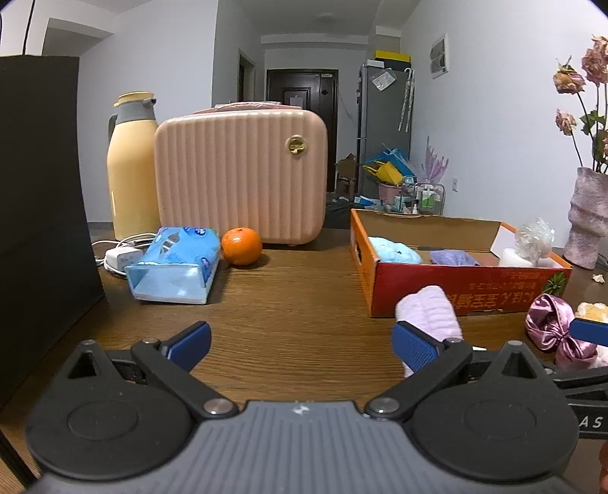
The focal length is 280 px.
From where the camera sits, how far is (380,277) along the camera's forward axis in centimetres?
29.2

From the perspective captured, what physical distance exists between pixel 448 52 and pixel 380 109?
115.2 cm

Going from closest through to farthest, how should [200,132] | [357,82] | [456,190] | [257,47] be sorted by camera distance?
[200,132] < [456,190] < [257,47] < [357,82]

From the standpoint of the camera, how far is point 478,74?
3.946 ft

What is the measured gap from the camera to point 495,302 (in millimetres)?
301

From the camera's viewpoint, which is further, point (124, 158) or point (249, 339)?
point (124, 158)

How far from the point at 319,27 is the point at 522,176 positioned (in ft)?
12.620

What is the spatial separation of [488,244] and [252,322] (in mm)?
493

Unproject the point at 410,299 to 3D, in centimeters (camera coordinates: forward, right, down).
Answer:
(25.6, 10.3, 4.4)

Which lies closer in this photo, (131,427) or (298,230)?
(131,427)

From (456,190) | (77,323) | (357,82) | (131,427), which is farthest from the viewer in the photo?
(357,82)

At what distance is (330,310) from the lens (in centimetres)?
33.1

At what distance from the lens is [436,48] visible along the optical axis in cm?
168.4

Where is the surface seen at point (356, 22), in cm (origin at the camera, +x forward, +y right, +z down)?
(293.1, 75.0, -322.5)

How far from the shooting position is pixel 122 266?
373mm

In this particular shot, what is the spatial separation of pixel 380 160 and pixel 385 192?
0.329 m

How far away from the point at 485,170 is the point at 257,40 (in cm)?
393.1

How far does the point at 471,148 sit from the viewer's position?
1.460 m

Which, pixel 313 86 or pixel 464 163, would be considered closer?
pixel 464 163

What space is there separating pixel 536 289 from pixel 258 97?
14.736 feet

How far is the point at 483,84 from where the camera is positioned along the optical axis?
3.867 feet

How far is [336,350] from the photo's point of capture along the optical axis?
26.7 centimetres

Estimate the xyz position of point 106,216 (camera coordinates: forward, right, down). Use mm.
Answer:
(2827, -2366, -452)
